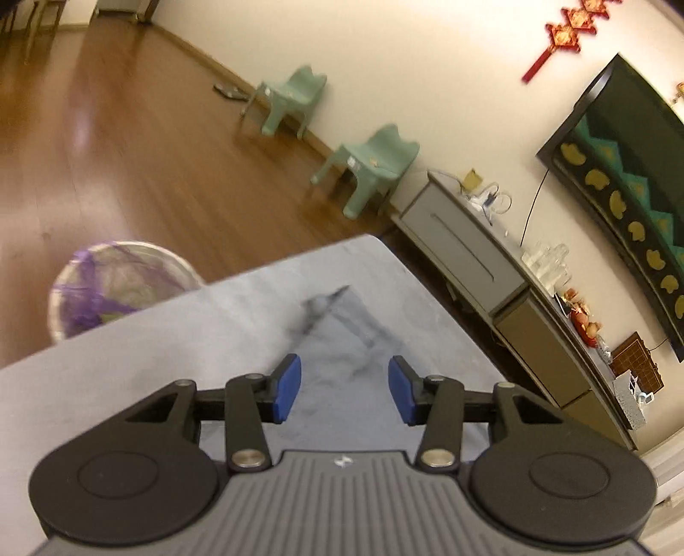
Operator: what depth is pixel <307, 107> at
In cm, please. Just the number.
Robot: 172.5
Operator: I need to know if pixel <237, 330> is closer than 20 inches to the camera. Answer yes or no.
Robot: yes
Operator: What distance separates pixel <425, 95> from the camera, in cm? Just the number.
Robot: 144.6
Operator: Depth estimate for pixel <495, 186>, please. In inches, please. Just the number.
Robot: 55.6
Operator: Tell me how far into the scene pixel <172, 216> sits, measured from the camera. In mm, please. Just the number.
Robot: 911
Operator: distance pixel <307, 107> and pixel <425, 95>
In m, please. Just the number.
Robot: 0.725
